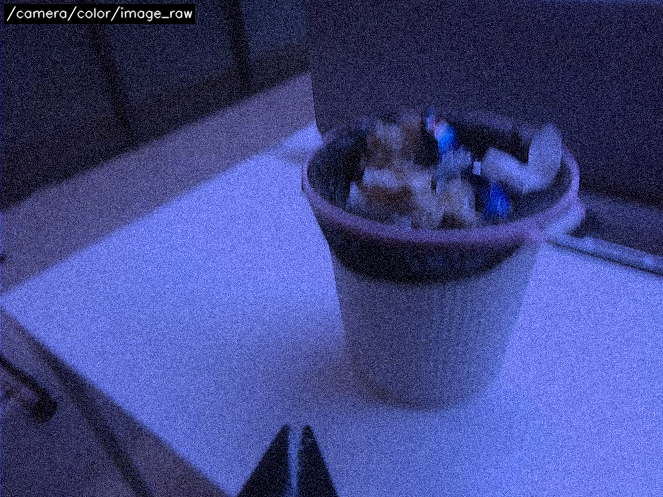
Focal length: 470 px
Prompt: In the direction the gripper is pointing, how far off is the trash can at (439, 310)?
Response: approximately 26 cm

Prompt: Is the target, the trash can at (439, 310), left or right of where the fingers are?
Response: right

